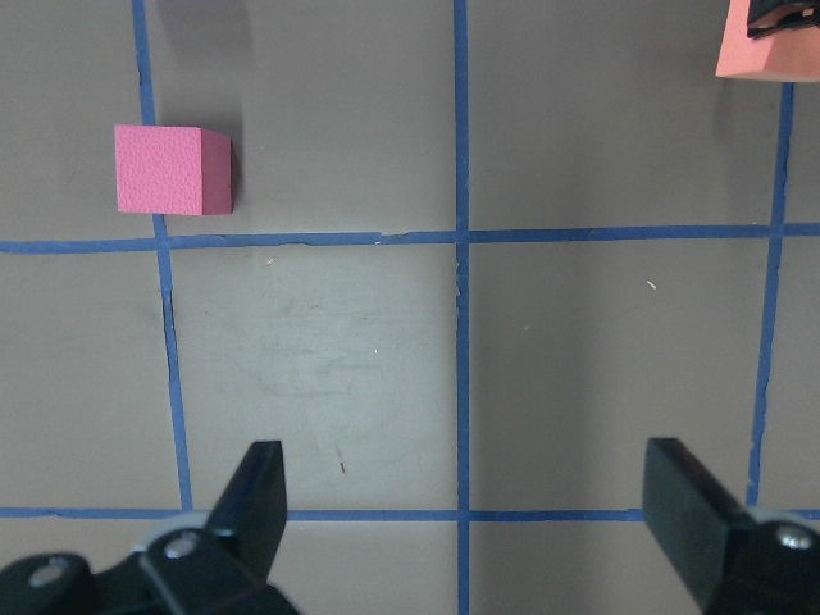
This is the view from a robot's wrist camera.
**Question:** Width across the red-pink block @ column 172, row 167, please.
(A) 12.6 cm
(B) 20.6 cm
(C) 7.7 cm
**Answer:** (C)

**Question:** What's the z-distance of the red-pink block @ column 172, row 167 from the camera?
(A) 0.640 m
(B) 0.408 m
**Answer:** (B)

